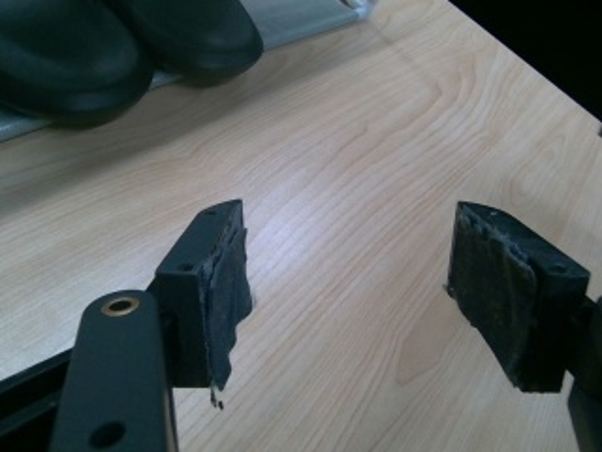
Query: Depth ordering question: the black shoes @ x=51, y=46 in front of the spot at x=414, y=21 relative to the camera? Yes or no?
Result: Yes
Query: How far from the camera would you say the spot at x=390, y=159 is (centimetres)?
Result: 31.7
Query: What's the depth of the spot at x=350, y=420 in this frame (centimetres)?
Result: 19.7
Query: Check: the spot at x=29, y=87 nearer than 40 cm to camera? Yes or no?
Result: Yes
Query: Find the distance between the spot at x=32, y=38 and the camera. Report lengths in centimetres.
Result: 21.1
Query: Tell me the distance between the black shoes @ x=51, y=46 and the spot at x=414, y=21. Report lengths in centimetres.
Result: 39.9
